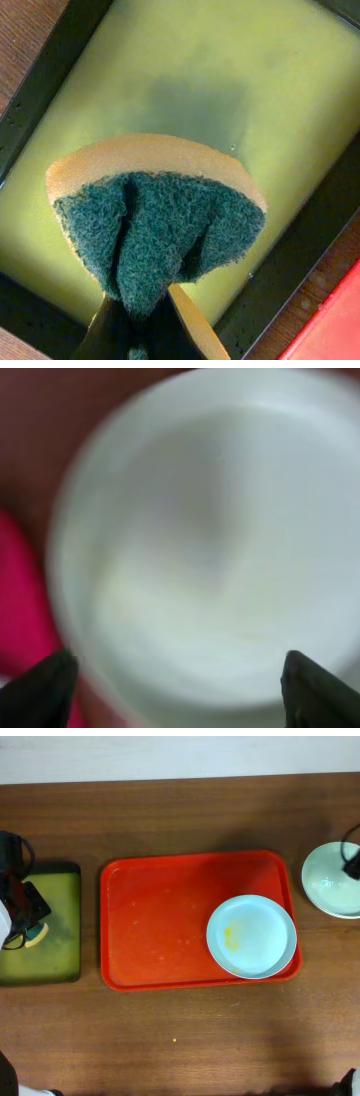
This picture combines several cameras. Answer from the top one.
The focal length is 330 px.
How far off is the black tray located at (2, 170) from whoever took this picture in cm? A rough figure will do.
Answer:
19 centimeters
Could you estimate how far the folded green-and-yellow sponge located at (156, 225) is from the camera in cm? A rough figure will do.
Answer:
7 centimeters
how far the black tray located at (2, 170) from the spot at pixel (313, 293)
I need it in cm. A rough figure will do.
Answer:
22 centimeters
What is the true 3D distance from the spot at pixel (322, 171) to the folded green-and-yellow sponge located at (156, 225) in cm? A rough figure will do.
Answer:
18 centimeters
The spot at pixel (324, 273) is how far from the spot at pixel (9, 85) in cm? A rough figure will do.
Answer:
24 centimeters
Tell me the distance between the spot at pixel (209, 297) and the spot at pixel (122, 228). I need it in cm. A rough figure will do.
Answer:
17 centimeters
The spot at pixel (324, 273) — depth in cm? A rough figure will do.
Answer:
23 centimeters
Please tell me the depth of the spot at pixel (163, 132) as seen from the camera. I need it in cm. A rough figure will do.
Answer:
21 centimeters
